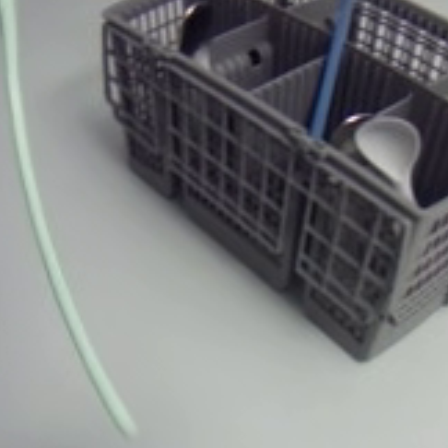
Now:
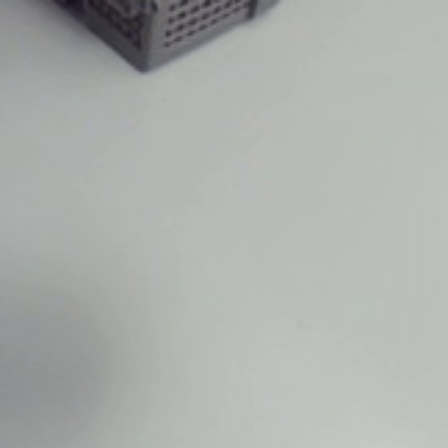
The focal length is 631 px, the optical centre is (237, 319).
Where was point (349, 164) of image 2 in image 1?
out of view
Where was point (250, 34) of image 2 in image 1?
[445, 318]
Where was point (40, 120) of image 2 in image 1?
[274, 408]
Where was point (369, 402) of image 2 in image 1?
out of view
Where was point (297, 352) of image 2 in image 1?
out of view
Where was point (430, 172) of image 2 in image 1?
out of view
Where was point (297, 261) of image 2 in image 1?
out of view
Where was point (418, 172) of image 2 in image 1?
out of view
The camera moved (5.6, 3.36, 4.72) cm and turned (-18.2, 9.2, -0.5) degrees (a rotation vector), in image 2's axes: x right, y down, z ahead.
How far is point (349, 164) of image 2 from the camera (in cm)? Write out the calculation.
In image 1: out of view, so can't triangulate
Depth ≈ 28.1 cm
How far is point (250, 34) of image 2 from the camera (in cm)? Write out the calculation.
In image 1: (445, 318)
Lens distortion: too large to triangulate
Depth ≈ 29.4 cm
